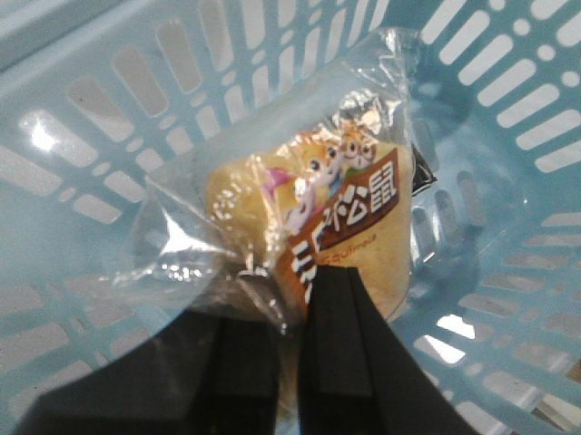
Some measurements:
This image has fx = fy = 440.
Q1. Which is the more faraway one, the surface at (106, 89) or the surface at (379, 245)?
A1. The surface at (106, 89) is further away.

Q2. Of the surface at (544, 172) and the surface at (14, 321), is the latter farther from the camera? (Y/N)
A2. N.

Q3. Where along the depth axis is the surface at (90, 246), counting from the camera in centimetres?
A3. Around 24.9 centimetres.

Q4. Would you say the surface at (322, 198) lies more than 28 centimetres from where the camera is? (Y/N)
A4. N.

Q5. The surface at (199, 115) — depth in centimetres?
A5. It's about 23.9 centimetres away.

